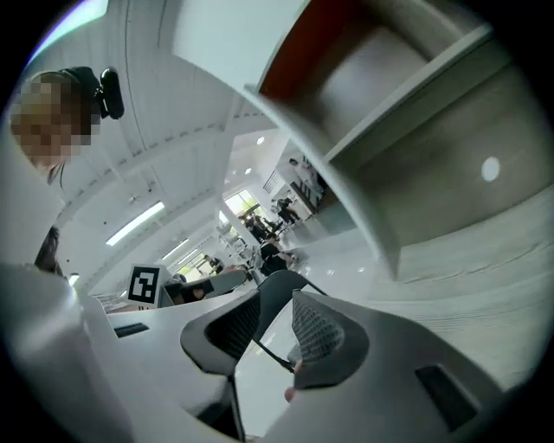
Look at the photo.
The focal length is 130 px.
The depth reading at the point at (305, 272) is 7 feet.
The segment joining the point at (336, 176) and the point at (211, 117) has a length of 8 feet.
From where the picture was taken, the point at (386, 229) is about 1 foot away.
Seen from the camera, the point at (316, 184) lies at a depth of 14 feet.
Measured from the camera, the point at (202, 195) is 10 feet away.
